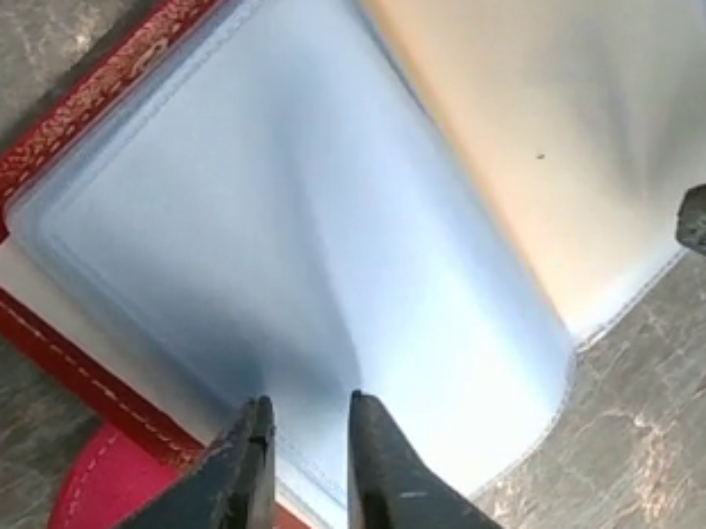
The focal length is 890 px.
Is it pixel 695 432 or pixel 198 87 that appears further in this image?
pixel 695 432

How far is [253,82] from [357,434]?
0.176ft

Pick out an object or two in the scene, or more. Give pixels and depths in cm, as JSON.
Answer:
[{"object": "credit card", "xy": [557, 55], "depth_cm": 15.7}]

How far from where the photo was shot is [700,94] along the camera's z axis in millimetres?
179

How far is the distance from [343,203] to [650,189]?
6.8 cm

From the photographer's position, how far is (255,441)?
0.118 metres

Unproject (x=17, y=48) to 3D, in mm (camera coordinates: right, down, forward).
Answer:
(-46, -30, 122)

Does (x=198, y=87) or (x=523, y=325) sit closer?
(x=198, y=87)

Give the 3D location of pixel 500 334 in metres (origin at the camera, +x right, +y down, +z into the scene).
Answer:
(0.028, 0.013, 0.169)

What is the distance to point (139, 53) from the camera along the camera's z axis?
0.129m

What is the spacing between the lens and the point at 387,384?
15.9cm

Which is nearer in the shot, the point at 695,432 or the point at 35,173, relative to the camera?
the point at 35,173

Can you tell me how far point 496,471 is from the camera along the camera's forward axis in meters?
0.186

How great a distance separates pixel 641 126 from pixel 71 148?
105 mm

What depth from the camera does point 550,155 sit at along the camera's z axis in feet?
0.533

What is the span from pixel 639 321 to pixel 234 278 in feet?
0.354

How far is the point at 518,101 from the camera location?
155 mm

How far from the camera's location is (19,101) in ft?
0.406
